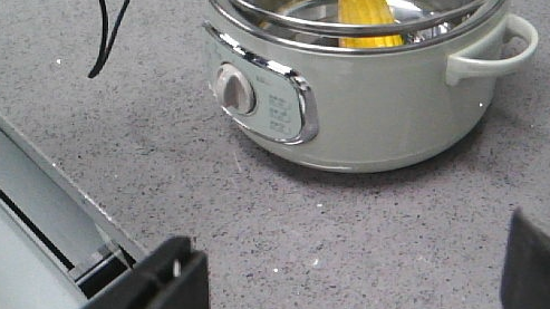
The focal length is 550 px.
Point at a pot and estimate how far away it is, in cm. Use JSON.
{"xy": [324, 105], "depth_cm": 37.0}
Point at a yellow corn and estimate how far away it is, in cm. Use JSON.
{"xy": [360, 2], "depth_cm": 46.0}
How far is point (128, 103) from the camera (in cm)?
51.3
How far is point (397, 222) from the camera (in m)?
0.414
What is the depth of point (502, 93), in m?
0.520
